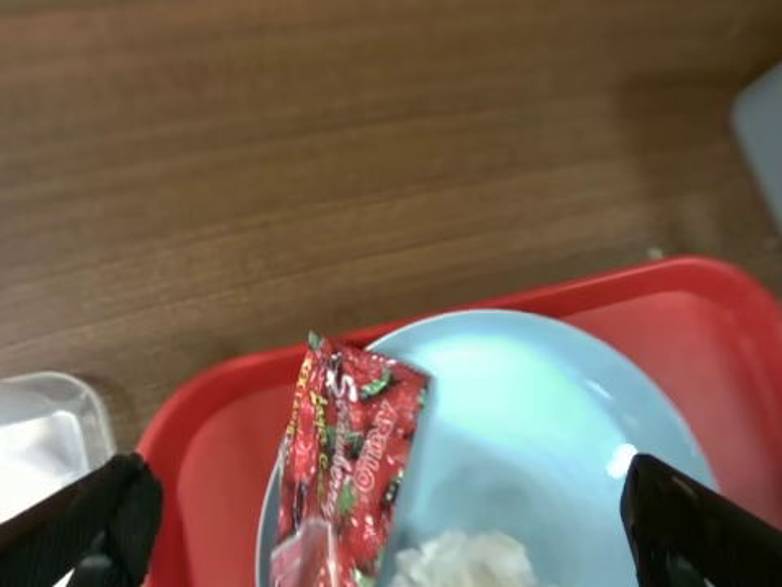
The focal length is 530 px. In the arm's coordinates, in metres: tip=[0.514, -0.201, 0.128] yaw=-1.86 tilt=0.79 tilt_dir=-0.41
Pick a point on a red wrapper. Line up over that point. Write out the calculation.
Red wrapper: pixel (351, 441)
Going straight down, the gripper lands at: (353, 477)
Offset right in the picture ~ -0.002 m
Offset up in the picture ~ 0.013 m
Picture right, in the arm's axes = (cos(yaw), sin(yaw)) = (cos(-1.86), sin(-1.86)) = (-0.285, -0.958)
Picture up, in the arm's axes = (-sin(yaw), cos(yaw)) = (0.958, -0.285)
Move = offset right * picture right + offset up * picture up = -0.002 * (-0.285, -0.958) + 0.013 * (0.958, -0.285) = (0.013, -0.002) m
New position = tip + move = (0.514, -0.201) + (0.013, -0.002) = (0.527, -0.203) m
Distance to move = sqrt(0.013**2 + (-0.002)**2) = 0.013 m
Lined up before moving (within 0.02 m)? 0.013 < 0.02, so yes
